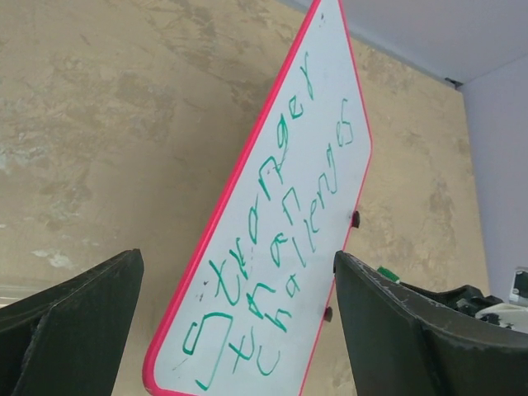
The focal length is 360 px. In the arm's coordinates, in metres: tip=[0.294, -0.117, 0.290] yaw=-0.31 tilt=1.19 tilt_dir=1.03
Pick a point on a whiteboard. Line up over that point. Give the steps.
Whiteboard: pixel (231, 346)
Going straight down, the gripper lands at: (117, 285)
Gap right in the picture ≈ 0.072 m
Gap up in the picture ≈ -0.051 m
Picture right, in the arm's axes = (cos(yaw), sin(yaw)) = (cos(-0.31), sin(-0.31)) = (0.952, -0.305)
Picture up, in the arm's axes = (-sin(yaw), cos(yaw)) = (0.305, 0.952)
Move = gap right × picture right + gap up × picture up = 0.072 × (0.952, -0.305) + (-0.051) × (0.305, 0.952) = (0.053, -0.071) m
Target = tip + move = (0.294, -0.117) + (0.053, -0.071) = (0.347, -0.188) m
Length of the move = √(0.053² + (-0.071)²) = 0.089 m
Lined up to begin with (within 0.02 m)? 0.089 ≥ 0.02, so no
